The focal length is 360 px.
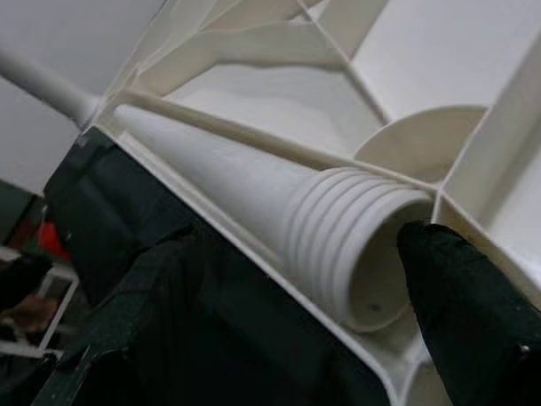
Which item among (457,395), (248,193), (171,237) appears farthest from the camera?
(248,193)

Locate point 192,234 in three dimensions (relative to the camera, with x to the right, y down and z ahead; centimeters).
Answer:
(-2.2, 0.9, 9.9)

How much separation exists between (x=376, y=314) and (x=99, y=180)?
0.43 metres

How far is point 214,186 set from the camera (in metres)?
0.17

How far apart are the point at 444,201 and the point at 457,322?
0.122ft

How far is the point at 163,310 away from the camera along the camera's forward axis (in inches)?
2.71

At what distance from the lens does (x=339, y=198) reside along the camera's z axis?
0.10m

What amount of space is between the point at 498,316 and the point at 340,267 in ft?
0.12

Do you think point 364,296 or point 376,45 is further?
point 376,45

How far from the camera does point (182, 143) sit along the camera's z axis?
0.651ft

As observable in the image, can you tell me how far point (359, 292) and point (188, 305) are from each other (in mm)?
45

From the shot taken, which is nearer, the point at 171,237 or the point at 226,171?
the point at 171,237

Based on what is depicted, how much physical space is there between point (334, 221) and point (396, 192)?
18 millimetres

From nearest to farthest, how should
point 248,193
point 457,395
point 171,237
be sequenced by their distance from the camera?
point 457,395
point 171,237
point 248,193

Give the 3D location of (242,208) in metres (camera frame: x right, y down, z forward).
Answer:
(-0.012, 0.002, 0.148)

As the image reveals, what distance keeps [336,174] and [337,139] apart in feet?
0.21

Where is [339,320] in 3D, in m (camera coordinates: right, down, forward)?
(0.019, 0.033, 0.100)

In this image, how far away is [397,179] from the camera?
0.10m

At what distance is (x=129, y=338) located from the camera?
5.7 cm

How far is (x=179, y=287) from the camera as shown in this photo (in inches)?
3.14

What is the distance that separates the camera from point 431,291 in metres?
0.08

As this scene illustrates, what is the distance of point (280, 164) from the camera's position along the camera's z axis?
14.2 centimetres

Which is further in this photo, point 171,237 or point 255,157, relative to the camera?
point 255,157
